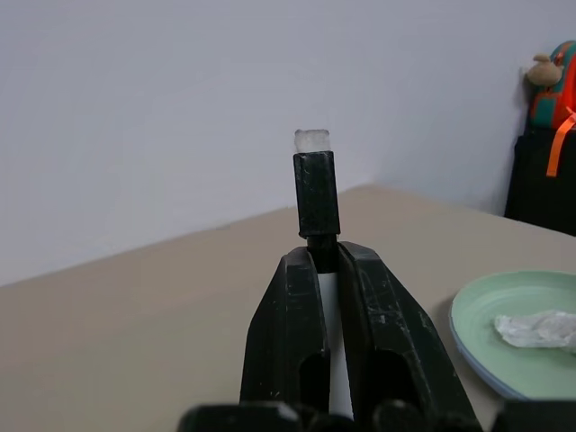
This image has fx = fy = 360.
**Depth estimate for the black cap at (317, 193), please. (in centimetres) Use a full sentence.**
The camera is separated from the black cap at (317, 193) by 9.6 cm.

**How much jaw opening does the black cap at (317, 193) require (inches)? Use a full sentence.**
A grasp on the black cap at (317, 193) requires a jaw opening of about 0.4 in.

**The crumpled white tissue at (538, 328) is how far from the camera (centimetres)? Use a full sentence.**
Looking through the camera, the crumpled white tissue at (538, 328) is about 30.6 cm away.

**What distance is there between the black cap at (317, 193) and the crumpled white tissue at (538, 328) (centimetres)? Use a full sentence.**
In the real scene, the black cap at (317, 193) and the crumpled white tissue at (538, 328) are separated by 31.4 cm, point to point.

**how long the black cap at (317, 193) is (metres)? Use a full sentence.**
The length of the black cap at (317, 193) is about 0.023 m.

